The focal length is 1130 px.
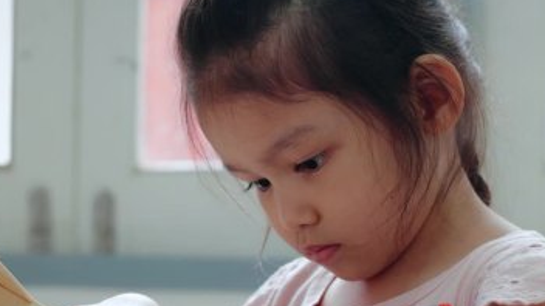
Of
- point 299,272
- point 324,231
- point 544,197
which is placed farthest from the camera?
point 544,197

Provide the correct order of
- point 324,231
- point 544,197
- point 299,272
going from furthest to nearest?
point 544,197 → point 299,272 → point 324,231

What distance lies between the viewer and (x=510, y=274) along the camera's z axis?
0.68 m

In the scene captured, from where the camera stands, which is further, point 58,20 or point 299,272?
point 58,20

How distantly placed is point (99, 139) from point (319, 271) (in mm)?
604

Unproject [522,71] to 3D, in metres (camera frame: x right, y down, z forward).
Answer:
(0.30, -0.10, 1.36)

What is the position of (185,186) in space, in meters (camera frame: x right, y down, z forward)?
(-0.11, 0.04, 1.48)

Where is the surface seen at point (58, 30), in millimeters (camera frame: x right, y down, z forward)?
(-282, -162, 1513)

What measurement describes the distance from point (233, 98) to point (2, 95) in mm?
886

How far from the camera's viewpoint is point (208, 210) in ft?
4.82

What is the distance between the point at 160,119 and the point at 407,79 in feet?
2.55

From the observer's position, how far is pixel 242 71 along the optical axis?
752 millimetres

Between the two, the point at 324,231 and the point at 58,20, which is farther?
the point at 58,20

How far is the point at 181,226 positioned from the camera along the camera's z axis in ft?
4.84

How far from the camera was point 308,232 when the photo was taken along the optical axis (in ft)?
2.47

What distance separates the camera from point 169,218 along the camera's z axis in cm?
148

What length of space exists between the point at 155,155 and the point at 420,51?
768 mm

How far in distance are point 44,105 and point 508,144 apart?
61 centimetres

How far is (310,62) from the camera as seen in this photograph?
745 millimetres

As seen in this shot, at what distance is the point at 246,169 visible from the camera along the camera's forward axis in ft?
2.42

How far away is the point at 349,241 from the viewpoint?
77 cm

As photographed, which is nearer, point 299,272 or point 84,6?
point 299,272

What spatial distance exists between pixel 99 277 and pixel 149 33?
0.33m
